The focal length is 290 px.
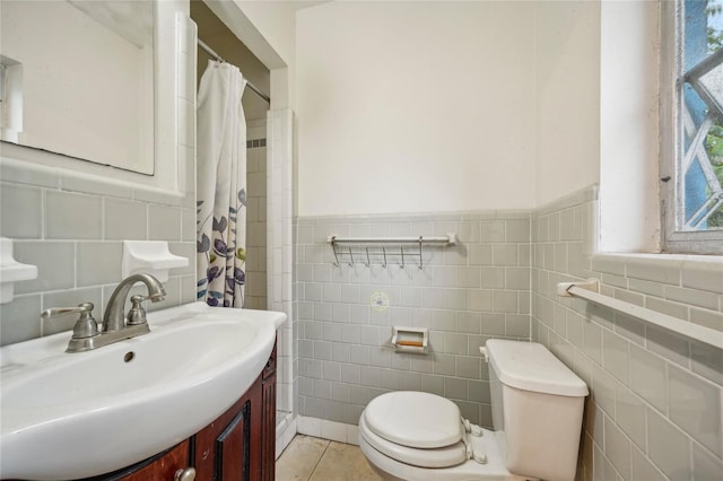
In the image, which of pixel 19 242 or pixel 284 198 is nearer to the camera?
pixel 19 242

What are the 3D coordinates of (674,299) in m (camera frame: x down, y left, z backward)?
(0.11, -0.61, -0.55)

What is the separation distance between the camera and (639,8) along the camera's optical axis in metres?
0.81

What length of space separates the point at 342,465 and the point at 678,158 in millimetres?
1762

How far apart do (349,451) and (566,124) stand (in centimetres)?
182

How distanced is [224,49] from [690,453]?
2.69 meters

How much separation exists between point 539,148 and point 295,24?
1552mm

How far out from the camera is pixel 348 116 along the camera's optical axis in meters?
1.62

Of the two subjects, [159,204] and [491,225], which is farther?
[491,225]

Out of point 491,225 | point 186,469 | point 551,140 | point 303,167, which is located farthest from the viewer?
point 303,167

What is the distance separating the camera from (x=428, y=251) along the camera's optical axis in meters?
1.50

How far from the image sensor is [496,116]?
4.71ft

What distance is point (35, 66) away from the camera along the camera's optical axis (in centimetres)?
64

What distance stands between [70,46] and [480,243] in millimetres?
1598

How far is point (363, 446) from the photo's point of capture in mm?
1068

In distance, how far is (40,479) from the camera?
1.07 feet

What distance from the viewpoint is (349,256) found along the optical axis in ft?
5.28

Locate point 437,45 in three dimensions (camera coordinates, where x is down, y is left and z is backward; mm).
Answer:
(-1021, -400, -1501)

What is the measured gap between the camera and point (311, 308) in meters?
1.67

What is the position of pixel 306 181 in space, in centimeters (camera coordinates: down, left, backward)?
(-35, 33, -170)

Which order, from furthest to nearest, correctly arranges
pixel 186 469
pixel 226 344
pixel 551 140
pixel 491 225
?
pixel 491 225
pixel 551 140
pixel 226 344
pixel 186 469

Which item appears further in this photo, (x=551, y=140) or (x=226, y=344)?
(x=551, y=140)

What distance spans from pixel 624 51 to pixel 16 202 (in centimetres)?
153
